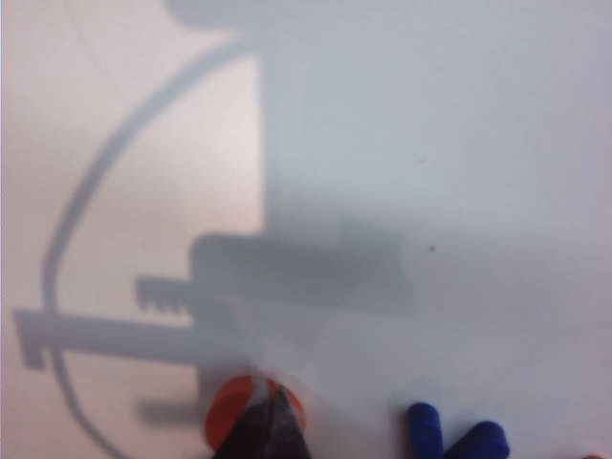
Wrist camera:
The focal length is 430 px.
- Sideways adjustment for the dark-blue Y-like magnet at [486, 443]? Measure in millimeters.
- Roughly 48 millimeters right.
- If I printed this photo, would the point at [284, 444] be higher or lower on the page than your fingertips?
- The point at [284, 444] is lower in the photo.
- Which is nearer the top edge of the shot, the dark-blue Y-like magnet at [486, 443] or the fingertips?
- The fingertips are nearer the top of the shot than the dark-blue Y-like magnet at [486, 443].
